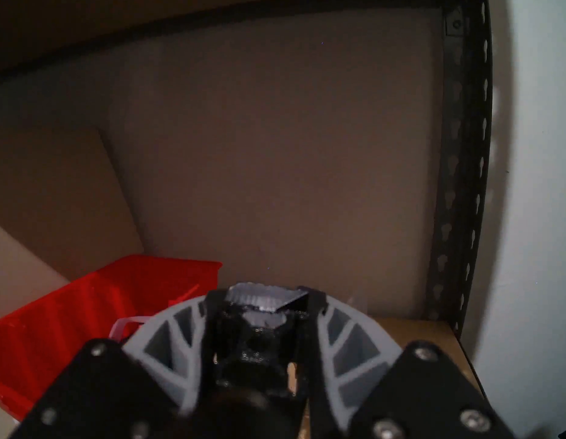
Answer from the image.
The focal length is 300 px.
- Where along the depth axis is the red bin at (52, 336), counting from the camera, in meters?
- 0.181 m
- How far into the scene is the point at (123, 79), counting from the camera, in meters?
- 0.359 m
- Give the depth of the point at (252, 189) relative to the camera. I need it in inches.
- 14.8 in
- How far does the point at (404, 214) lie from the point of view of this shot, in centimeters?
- 34.9 cm
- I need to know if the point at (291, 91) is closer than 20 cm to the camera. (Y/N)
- N
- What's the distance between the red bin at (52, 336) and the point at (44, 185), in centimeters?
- 16.0 cm
